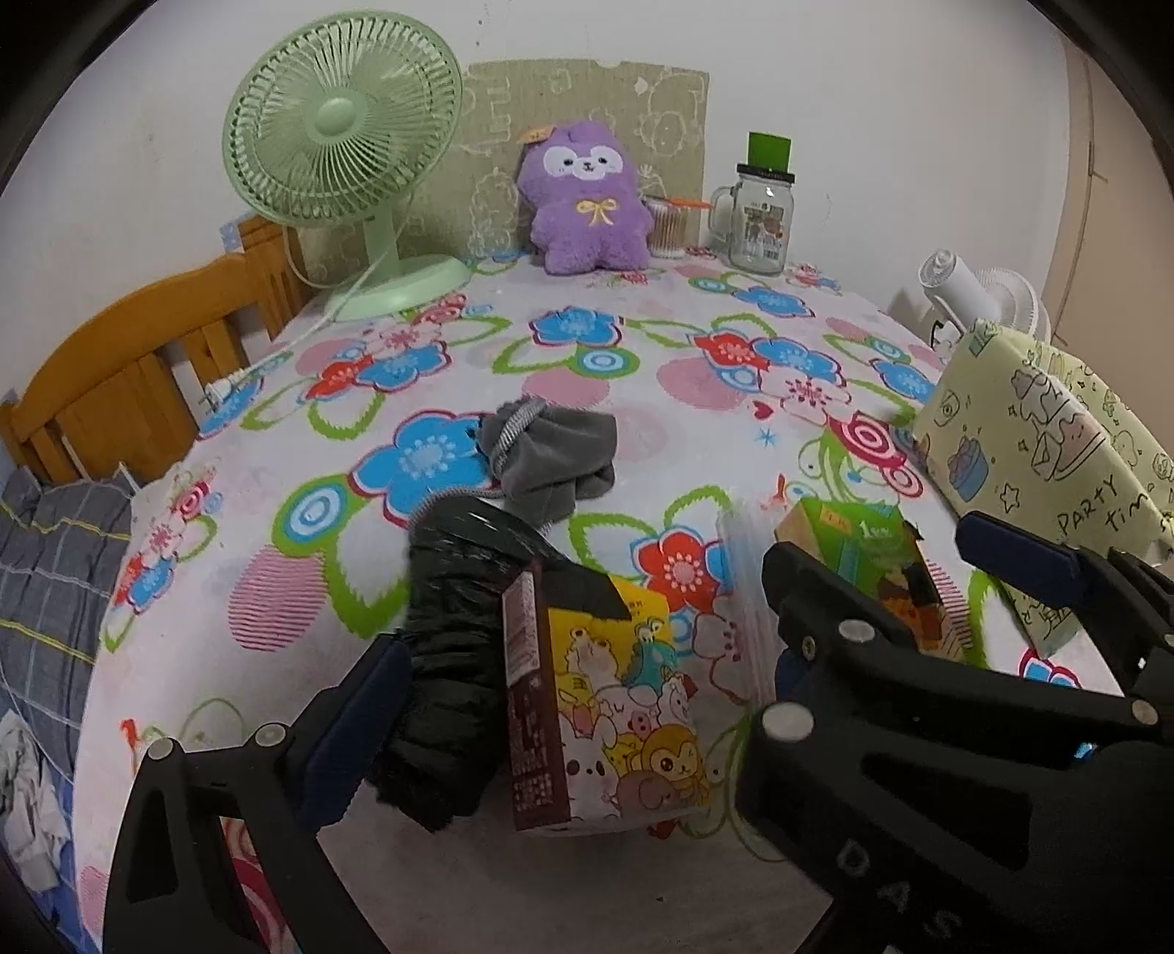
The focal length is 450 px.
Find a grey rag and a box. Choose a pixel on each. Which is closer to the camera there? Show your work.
Grey rag: at (556, 465), depth: about 17.8 cm
Box: at (605, 750), depth: about 9.3 cm
Comparison: 9.3 < 17.8
Closer: box
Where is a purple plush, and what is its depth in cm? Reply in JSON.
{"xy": [593, 220], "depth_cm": 40.6}
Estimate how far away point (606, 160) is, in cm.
39.8
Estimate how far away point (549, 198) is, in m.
0.405
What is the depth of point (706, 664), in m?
0.149
